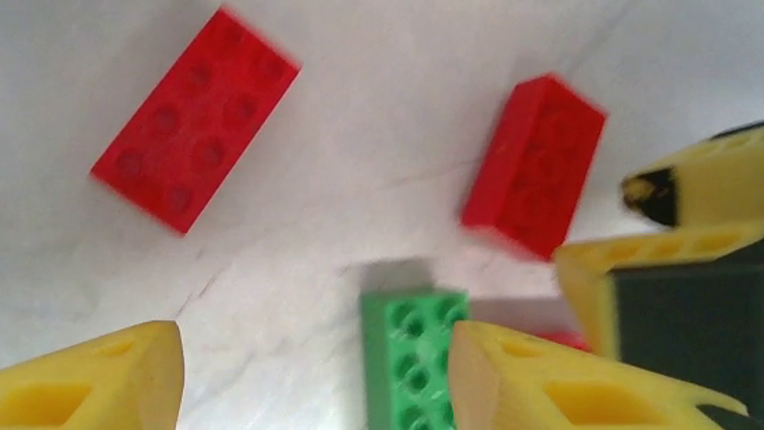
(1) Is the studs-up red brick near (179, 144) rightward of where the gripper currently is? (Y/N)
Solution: N
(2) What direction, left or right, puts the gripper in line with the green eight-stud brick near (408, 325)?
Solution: For the green eight-stud brick near (408, 325), it's right.
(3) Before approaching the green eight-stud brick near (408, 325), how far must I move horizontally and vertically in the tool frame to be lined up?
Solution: It's 30 millimeters to the right and 56 millimeters down.
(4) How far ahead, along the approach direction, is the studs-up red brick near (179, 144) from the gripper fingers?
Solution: I'd say 72 millimeters.
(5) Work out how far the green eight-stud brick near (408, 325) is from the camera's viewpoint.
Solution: Looks like 174 millimeters.
